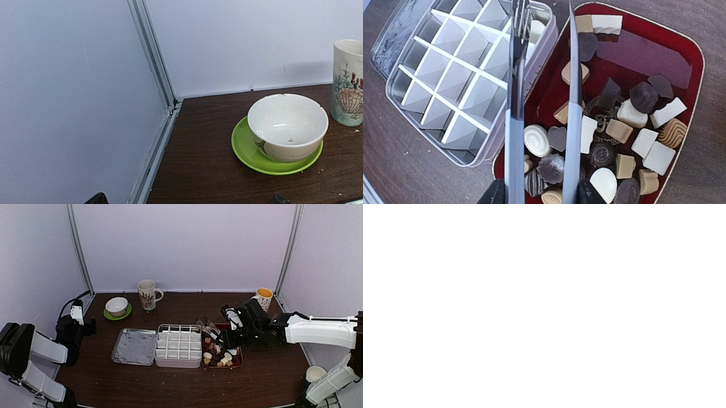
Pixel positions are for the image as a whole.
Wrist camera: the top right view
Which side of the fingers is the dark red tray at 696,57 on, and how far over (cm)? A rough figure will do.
18 cm right, roughly.
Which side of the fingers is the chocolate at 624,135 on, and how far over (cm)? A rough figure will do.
8 cm right, roughly.
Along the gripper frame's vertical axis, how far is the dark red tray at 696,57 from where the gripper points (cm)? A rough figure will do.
Nudge it 4 cm up.
